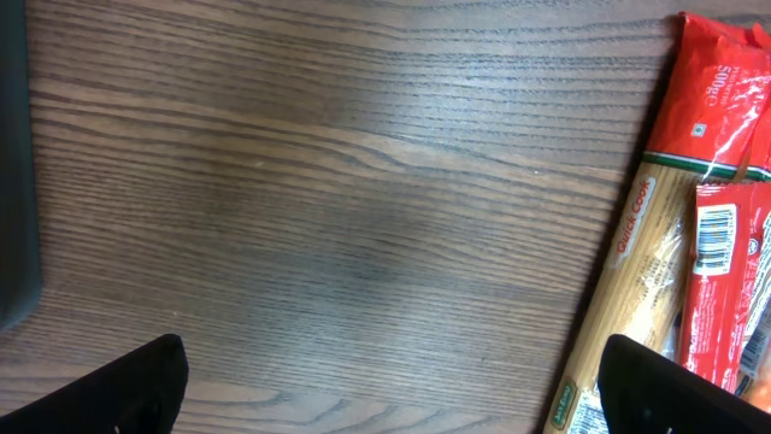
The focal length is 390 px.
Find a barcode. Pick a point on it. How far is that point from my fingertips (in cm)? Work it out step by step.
Where the fingertips would meet: pixel (383, 356), depth ~ 9.5 cm
Barcode: pixel (716, 229), depth ~ 17.4 cm
Ahead = object depth - fingertip depth = 17.4 - 9.5 = 7.9 cm
Right of the fingertips ~ 14.9 cm
Down from the fingertips ~ -2.9 cm
Distance = sqrt(ahead**2 + right**2 + down**2) = sqrt(7.9**2 + 14.9**2 + (-2.9)**2) = 17.1 cm
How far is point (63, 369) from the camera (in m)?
0.232
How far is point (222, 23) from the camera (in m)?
0.186
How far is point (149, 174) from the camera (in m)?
0.203
